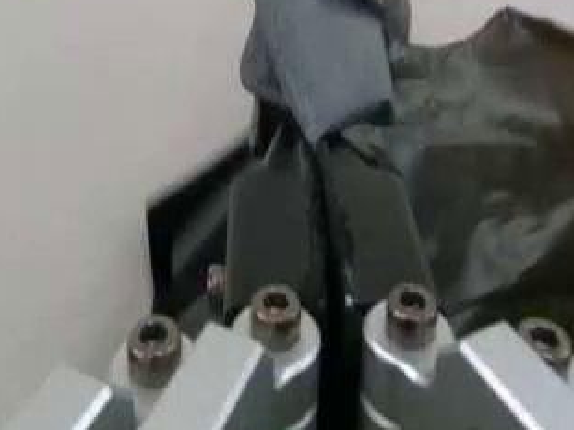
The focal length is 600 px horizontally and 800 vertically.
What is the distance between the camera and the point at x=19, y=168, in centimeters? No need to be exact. 41
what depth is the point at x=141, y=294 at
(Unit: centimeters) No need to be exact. 47
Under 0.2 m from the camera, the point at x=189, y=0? no
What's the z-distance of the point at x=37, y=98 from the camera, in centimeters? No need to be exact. 41
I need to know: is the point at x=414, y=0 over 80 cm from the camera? no
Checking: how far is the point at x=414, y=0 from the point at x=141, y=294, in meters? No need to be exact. 0.30
